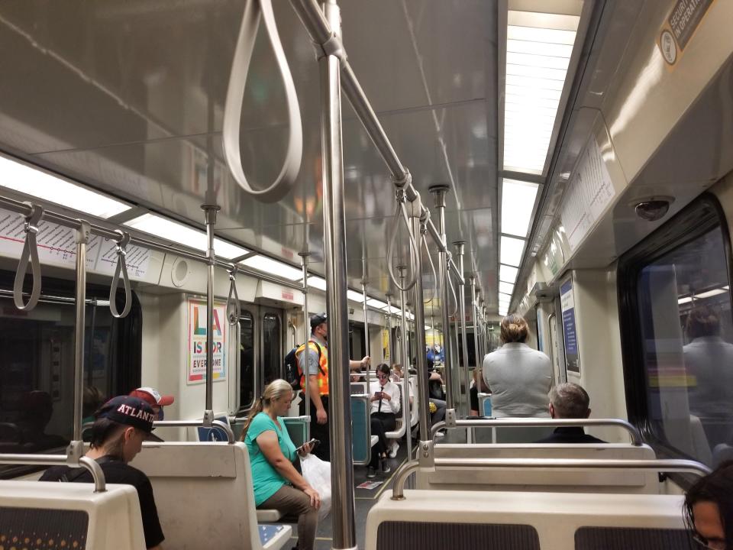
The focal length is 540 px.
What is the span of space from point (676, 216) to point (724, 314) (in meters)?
0.52

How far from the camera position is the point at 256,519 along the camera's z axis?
2492 mm

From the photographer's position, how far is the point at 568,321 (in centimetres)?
476

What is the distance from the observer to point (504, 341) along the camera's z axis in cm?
337

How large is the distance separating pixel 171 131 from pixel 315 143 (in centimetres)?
68

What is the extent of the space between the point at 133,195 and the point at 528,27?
2721 mm

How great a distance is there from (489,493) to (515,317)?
88.9 inches

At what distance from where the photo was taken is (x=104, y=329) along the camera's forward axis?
4336mm

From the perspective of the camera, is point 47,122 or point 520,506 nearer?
point 520,506

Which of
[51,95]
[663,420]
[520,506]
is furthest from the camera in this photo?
[663,420]

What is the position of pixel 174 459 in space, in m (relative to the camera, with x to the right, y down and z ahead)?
(-0.88, 0.85, 2.46)

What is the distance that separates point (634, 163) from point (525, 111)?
579 mm

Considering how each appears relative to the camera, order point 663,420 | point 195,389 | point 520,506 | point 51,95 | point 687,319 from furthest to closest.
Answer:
1. point 195,389
2. point 663,420
3. point 687,319
4. point 51,95
5. point 520,506

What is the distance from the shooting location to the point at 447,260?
8.98ft

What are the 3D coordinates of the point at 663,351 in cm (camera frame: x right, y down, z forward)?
(183, 47, 330)

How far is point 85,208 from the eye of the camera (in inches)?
141

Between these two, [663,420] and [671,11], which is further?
[663,420]

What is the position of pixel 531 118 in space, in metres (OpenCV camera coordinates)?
(0.75, -0.71, 2.44)

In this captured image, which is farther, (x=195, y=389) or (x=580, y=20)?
(x=195, y=389)

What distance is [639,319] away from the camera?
3703 millimetres

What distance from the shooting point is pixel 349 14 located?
5.30 ft

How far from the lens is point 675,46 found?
140cm

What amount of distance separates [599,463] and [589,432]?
316 centimetres
